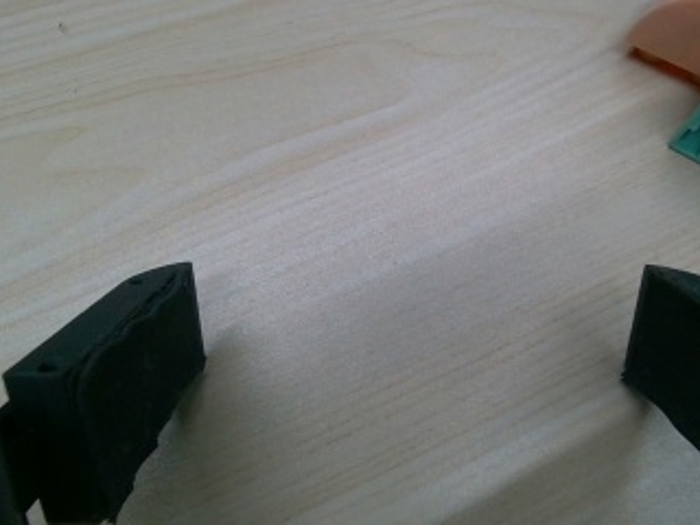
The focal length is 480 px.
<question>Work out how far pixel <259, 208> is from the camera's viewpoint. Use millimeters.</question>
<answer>119</answer>
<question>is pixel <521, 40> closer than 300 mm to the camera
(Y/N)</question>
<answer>Y</answer>
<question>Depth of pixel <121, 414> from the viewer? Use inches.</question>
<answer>2.6</answer>
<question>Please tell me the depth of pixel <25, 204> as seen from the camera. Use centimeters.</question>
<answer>12.2</answer>
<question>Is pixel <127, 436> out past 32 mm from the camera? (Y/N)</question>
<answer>Y</answer>
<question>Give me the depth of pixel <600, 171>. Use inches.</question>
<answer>4.7</answer>
